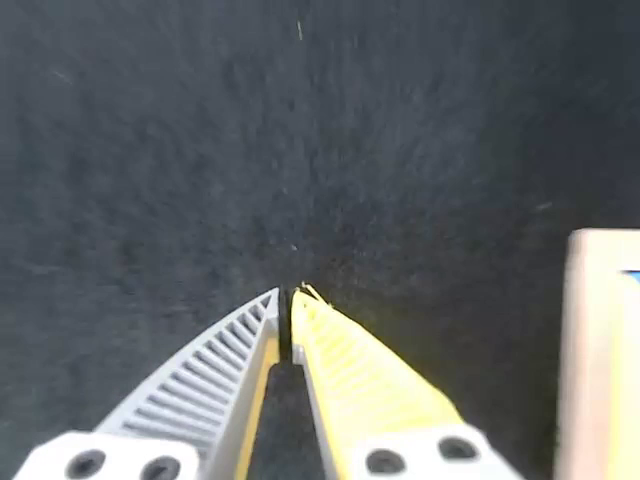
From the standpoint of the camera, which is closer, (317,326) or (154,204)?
(317,326)

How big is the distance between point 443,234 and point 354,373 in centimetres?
5.6

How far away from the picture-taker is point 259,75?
0.132 metres

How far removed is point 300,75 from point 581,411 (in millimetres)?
124

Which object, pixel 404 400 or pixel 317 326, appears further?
pixel 317 326

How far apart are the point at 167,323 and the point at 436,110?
3.97 inches

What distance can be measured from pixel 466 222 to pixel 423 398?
0.062m

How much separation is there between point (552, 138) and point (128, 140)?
122mm

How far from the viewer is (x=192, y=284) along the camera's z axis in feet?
0.448

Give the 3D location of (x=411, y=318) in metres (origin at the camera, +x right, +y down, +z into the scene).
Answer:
(0.030, 0.025, 0.134)

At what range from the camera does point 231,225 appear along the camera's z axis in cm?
13.5

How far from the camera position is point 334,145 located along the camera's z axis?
0.433 ft

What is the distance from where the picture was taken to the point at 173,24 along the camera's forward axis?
0.433 ft

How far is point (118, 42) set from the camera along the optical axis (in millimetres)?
133

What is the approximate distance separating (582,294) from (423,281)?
4.4cm

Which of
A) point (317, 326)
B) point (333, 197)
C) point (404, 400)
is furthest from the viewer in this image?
point (333, 197)

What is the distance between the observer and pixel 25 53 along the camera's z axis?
0.134 metres

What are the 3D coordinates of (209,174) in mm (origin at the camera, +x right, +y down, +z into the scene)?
(-29, -18, 134)

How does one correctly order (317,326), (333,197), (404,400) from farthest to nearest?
1. (333,197)
2. (317,326)
3. (404,400)

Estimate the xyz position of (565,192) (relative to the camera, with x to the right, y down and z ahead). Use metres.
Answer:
(0.073, -0.012, 0.130)

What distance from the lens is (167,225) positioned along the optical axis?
0.445 ft

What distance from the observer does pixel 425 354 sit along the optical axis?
0.443 ft

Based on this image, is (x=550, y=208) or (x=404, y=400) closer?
(x=404, y=400)
